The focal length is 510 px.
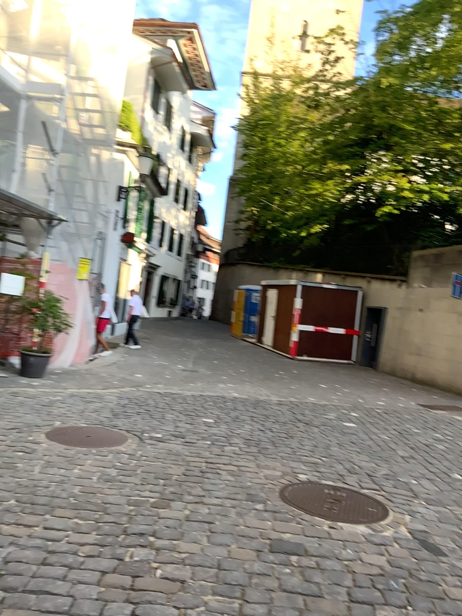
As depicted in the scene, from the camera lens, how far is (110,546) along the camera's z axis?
2.65 meters

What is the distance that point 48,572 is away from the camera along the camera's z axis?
7.75 ft

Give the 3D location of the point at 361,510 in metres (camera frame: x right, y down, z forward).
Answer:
(0.87, 1.39, 3.42)

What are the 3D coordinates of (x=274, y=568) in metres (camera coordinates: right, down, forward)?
(0.22, 1.34, 2.59)

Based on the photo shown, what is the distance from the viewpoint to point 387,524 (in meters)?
3.31

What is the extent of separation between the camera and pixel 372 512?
3400 mm

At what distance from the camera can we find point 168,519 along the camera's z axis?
303 centimetres

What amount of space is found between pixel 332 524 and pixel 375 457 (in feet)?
5.91

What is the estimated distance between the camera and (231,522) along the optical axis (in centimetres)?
308

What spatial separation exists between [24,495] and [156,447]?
139 centimetres

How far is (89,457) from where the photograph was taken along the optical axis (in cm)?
399

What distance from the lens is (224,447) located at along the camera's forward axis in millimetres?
4641

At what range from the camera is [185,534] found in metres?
2.86

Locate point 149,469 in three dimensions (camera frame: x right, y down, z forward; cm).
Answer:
(-61, 127, 387)
